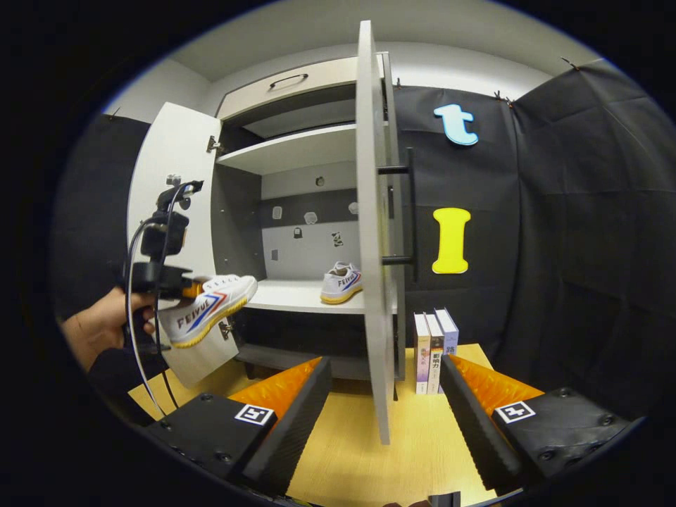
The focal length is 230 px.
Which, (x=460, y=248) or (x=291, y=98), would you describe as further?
(x=460, y=248)

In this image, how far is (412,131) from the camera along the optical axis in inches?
32.53

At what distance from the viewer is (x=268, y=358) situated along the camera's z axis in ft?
1.826

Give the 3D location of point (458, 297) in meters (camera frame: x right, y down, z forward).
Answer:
(0.536, 0.227, 0.888)

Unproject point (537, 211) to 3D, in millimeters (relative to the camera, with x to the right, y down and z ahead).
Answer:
(823, -216, 656)

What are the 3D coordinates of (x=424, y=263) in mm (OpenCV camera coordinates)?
(361, 48, 895)

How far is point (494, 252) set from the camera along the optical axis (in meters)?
0.821

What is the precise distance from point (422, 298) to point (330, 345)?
509 mm

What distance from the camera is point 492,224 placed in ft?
2.641

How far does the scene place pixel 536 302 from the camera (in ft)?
2.192

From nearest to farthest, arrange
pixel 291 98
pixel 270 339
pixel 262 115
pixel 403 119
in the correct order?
pixel 291 98 → pixel 262 115 → pixel 270 339 → pixel 403 119

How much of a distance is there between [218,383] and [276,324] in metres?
0.350

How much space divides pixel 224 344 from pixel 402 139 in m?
1.090

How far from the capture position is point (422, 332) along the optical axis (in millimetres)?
516

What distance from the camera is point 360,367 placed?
1.587 ft

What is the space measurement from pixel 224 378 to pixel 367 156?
85.5 cm

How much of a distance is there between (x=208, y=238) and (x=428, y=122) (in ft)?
3.315

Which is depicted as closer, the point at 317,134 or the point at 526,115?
the point at 317,134

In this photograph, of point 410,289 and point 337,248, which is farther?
point 410,289

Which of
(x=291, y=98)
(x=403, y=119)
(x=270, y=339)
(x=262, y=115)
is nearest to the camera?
(x=291, y=98)

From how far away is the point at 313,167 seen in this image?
0.754 metres

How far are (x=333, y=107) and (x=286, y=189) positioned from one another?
0.372 meters

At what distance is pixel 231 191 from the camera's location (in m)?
0.642
